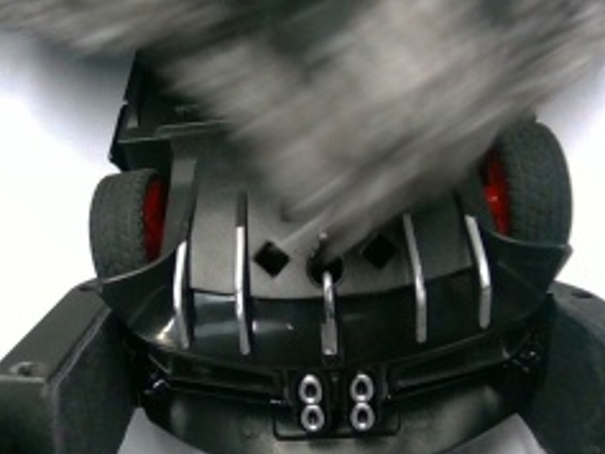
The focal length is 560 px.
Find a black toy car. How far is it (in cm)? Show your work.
Location: (343, 363)
Endpoints: (93, 251), (537, 315)
Apparent size = √((537 - 93)² + (315 - 251)²) = 449 px
Real size ≈ 6.2 cm
Depth = focal length × real size / apparent size = 560 × 6.2 / 449 = 7.7 cm
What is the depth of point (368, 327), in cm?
7.2
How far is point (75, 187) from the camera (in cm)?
13.3
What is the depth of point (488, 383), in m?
0.080
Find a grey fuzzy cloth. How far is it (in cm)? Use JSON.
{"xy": [371, 62], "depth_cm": 5.8}
